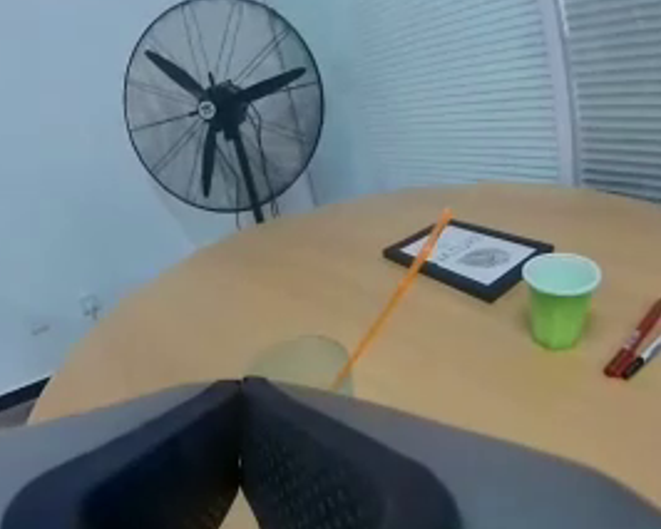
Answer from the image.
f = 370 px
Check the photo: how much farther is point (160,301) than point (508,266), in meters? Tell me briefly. Looks like 0.101 m.
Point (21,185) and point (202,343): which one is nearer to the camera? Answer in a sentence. Point (202,343) is closer.
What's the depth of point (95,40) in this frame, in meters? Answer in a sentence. It's roughly 1.153 m from the lens.
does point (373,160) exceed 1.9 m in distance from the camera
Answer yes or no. No
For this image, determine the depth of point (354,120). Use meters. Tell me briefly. Close to 1.252 m.
